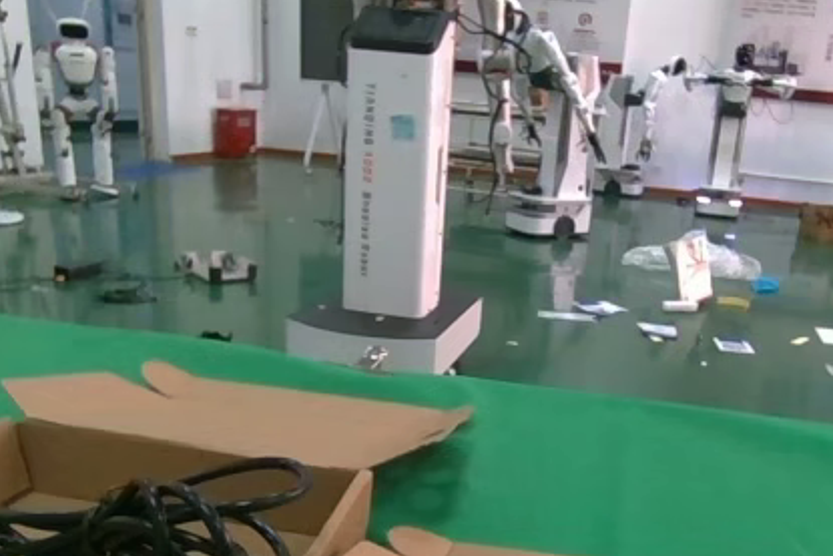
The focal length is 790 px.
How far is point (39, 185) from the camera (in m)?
5.348
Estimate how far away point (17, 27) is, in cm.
492.2
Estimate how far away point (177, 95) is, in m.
6.217
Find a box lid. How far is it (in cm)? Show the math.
Pixel: (318, 430)
Endpoints: (9, 379), (432, 443)
Size in the image = √((432 - 9)² + (443 - 379)²) = 428 px
Physical size ≈ 31.5 cm
Depth = focal length × physical size / size in the image = 790 × 31.5 / 428 = 58.1 cm
